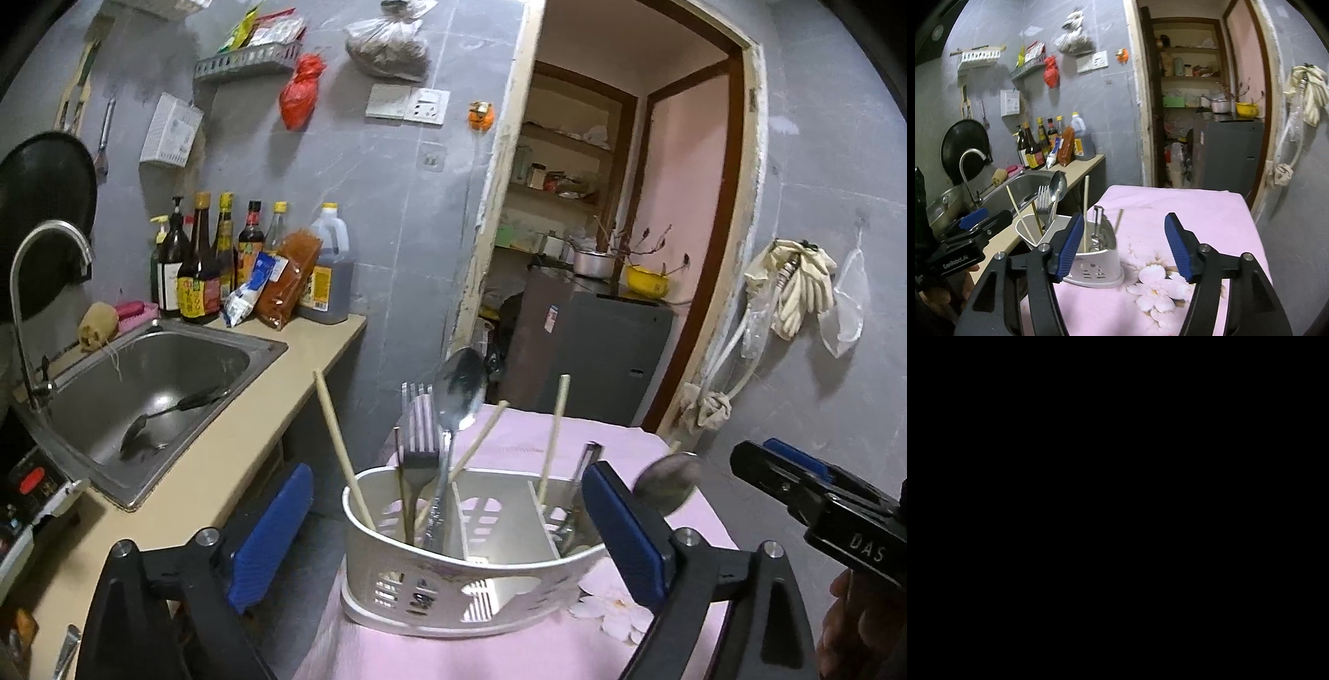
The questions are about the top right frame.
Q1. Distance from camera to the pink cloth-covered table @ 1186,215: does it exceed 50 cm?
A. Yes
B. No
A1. B

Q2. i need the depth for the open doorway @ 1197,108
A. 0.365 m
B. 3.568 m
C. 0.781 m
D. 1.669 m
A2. D

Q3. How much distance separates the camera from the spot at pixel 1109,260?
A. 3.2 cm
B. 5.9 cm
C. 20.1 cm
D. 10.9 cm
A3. C

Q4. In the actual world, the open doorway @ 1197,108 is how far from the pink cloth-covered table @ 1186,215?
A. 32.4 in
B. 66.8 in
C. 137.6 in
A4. B

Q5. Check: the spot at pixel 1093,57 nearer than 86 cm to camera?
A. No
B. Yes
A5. B

